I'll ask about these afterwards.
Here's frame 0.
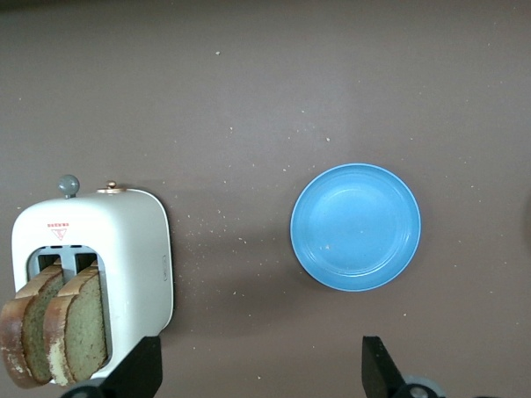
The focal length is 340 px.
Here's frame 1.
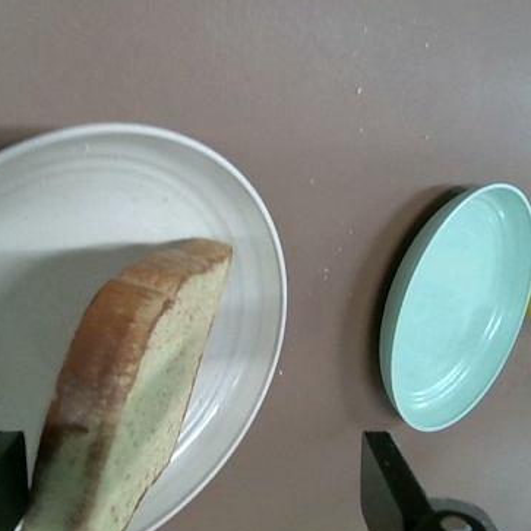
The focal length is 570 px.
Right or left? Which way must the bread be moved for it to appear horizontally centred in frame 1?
right
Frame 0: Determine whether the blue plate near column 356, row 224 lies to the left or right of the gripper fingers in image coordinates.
right
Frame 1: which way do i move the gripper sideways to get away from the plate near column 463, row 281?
left
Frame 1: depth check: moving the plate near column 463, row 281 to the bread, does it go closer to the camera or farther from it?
closer
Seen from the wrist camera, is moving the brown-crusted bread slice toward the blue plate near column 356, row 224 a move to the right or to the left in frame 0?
right
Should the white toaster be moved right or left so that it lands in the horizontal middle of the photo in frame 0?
right
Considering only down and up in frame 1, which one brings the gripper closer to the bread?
up
